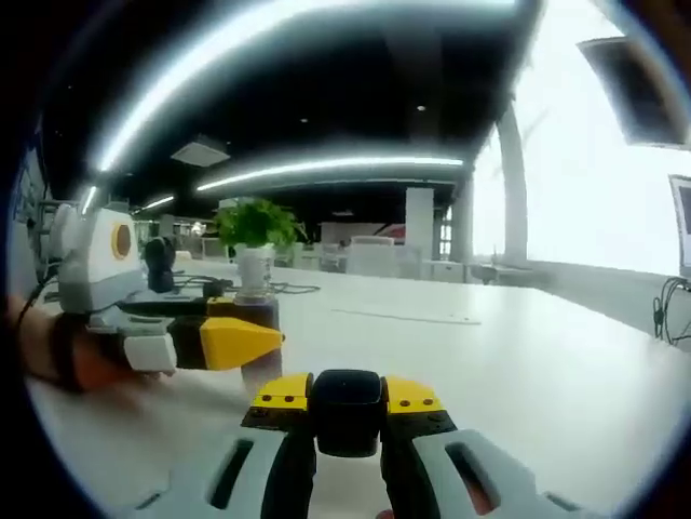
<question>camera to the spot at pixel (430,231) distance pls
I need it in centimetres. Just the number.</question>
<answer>453.0</answer>
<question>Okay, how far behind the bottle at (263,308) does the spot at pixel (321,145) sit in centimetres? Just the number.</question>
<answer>305.7</answer>
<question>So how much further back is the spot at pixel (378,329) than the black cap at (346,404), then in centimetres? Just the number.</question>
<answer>27.5</answer>
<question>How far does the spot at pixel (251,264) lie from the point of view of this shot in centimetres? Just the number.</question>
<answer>14.0</answer>
